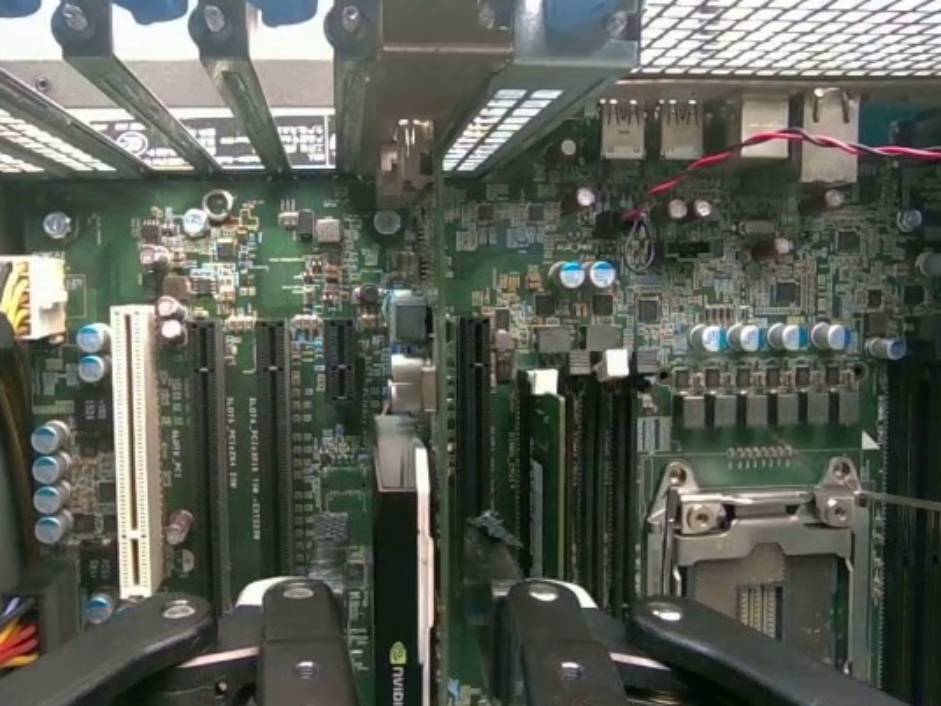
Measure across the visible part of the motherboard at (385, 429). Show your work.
Physical span ≈ 27.2 cm
Endpoints: (33, 466), (889, 378)
Span in the image = √((889 − 33)² + (466 − 378)²) = 861 px
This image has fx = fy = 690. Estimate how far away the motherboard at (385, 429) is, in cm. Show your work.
Distance = focal length × physical span / span in the image = 690 × 27.2 / 861 = 21.8 cm
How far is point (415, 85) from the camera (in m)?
0.12
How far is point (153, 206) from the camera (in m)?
0.21
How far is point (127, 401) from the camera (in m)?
0.20
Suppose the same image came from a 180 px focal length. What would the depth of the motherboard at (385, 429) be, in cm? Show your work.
Distance = focal length × physical span / span in the image = 180 × 27.2 / 861 = 5.7 cm
